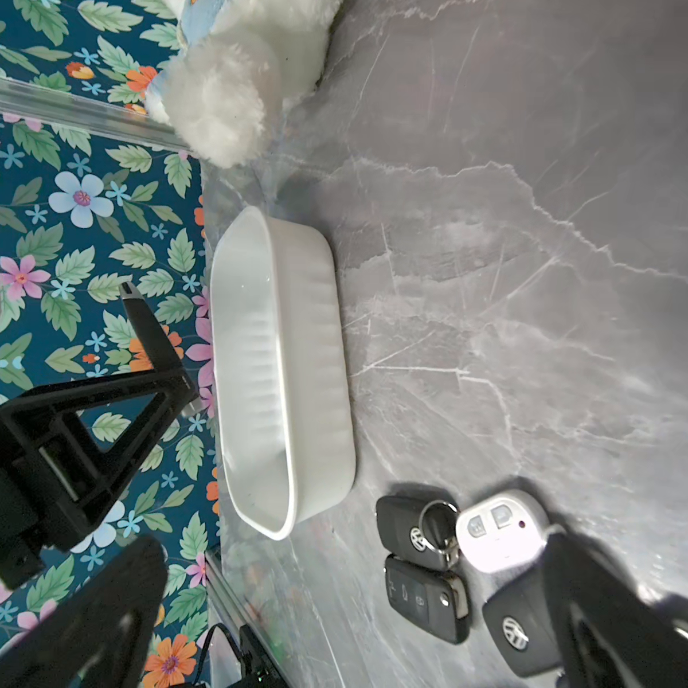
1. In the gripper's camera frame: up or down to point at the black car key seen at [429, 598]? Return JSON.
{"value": "down"}
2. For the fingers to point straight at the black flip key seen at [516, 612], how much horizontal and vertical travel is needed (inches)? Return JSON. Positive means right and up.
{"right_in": 3.3, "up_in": -4.0}
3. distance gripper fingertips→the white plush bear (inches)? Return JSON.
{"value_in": 9.7}
